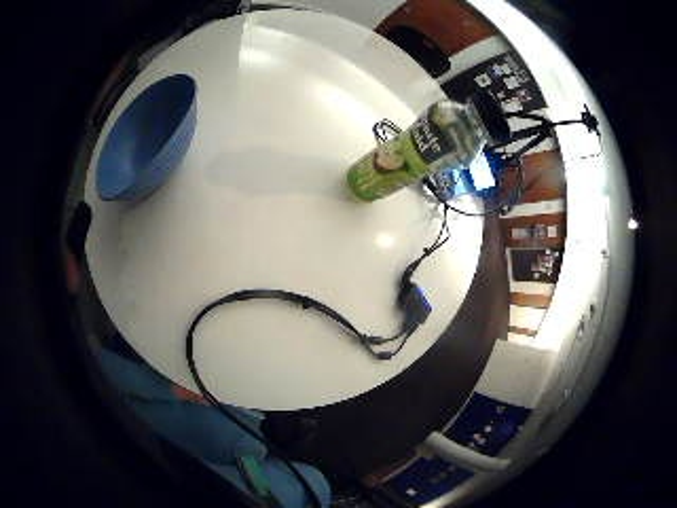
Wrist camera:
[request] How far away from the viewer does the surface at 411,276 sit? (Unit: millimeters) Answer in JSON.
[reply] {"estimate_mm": 252}
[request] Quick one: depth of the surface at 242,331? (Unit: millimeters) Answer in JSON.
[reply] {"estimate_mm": 145}
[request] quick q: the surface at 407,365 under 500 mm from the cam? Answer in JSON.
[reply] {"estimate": true}
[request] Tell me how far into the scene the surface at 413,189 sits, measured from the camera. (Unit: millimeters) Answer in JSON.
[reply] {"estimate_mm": 285}
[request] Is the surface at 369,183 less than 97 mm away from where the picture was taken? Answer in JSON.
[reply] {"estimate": false}
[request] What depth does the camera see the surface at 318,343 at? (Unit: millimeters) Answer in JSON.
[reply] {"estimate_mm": 186}
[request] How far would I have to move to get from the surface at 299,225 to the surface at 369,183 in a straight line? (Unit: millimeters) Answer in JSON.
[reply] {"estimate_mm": 99}
